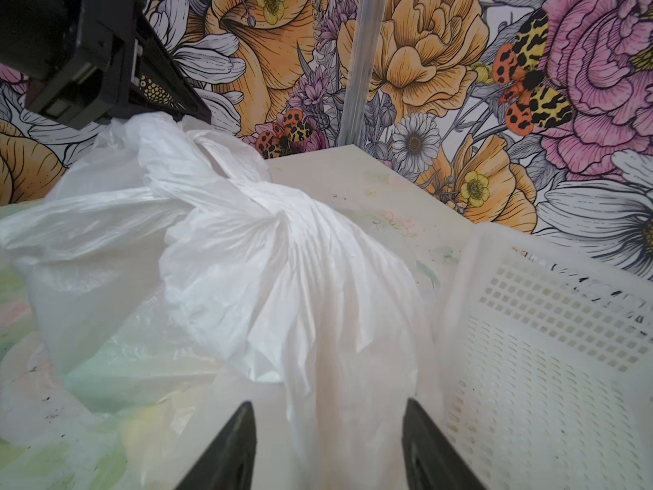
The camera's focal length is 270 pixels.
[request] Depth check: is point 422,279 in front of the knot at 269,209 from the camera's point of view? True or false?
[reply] False
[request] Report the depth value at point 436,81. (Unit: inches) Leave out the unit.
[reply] 21.8
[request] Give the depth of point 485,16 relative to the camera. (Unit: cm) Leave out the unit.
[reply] 46.3
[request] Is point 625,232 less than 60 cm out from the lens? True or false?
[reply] True
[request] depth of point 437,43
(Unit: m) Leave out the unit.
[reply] 0.534
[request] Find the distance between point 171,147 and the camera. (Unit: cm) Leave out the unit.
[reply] 14.4
